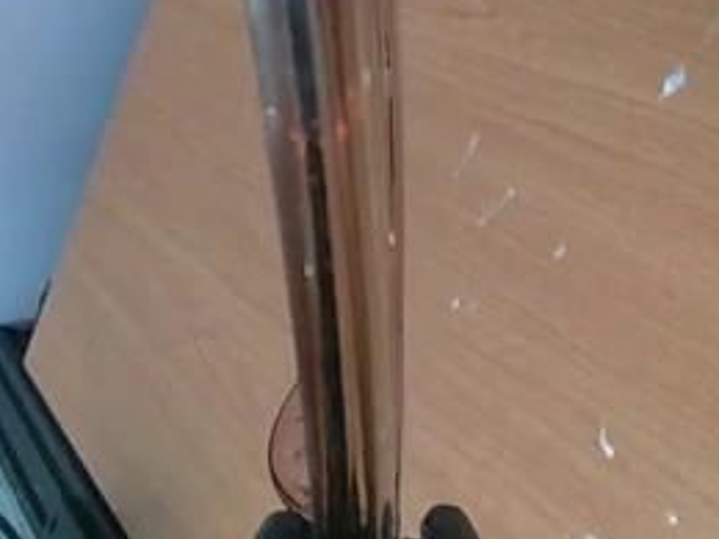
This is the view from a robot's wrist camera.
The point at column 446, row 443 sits 417 millimeters from the camera.
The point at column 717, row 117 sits 343 millimeters from the camera.
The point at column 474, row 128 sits 432 millimeters from the camera.
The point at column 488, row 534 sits 392 millimeters from the camera.
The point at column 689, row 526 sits 330 millimeters from the camera.
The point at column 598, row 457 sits 360 millimeters from the camera.
